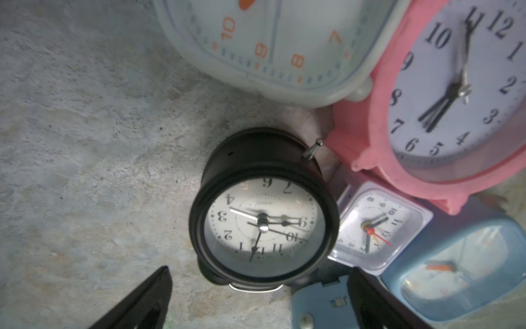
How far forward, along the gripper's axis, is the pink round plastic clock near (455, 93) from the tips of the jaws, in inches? Roughly 1.6 inches.
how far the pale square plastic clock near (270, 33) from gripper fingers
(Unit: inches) Roughly 4.2 inches.
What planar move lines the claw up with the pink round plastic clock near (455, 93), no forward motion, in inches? 4.1 inches right / 3.0 inches up.
